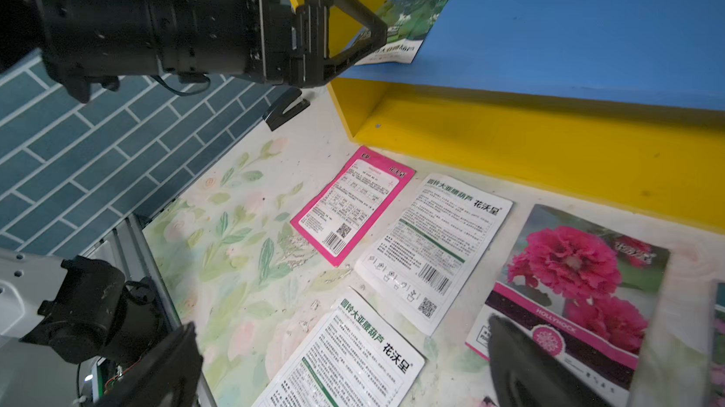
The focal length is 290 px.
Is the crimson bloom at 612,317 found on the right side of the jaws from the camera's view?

Yes.

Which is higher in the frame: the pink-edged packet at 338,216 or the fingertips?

The pink-edged packet at 338,216.

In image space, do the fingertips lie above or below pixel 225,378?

Above.

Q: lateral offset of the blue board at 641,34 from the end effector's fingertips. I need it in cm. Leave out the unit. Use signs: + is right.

26.9

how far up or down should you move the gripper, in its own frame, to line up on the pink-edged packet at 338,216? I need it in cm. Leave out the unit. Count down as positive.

16.9

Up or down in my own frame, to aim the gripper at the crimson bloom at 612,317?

down

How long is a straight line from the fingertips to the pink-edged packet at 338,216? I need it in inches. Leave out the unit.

13.4

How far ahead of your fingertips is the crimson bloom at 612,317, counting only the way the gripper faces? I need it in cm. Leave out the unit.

11.6

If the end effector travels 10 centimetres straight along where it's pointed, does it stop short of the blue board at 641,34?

Yes.

